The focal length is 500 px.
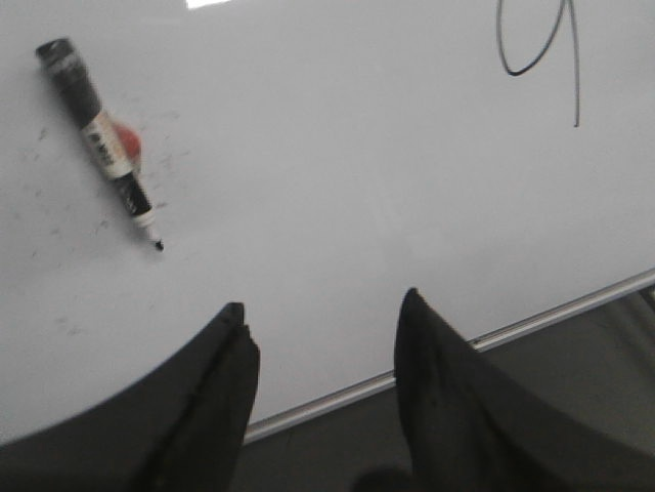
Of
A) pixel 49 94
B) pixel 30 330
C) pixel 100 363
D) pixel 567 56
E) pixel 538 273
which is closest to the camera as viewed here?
pixel 49 94

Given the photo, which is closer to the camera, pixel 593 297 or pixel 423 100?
pixel 423 100

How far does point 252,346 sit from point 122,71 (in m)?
0.25

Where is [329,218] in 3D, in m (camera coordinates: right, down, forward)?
(0.000, -0.003, 0.383)

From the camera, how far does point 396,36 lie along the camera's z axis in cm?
34.9

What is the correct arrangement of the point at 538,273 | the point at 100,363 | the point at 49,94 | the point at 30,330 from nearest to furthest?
the point at 49,94 → the point at 30,330 → the point at 100,363 → the point at 538,273

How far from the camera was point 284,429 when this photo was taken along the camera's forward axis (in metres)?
0.44

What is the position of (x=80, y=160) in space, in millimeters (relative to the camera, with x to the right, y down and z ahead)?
(-155, -39, 315)

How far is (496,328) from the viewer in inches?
18.70

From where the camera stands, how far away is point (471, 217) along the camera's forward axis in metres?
0.42

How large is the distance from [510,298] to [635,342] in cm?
92.2

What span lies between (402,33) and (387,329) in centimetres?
24.1

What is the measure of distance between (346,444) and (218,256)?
2.866 feet

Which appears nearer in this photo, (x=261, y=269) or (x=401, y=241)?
(x=261, y=269)

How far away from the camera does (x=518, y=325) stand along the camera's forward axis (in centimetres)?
47.7

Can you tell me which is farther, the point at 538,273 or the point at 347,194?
the point at 538,273

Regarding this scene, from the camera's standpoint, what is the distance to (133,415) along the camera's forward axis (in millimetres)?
70

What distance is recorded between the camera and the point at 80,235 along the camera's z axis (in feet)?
1.09

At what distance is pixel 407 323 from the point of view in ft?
0.39

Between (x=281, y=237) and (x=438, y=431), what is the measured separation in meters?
0.29

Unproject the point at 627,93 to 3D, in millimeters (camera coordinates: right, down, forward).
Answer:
(249, -108, 421)

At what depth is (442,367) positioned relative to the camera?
3.67 inches
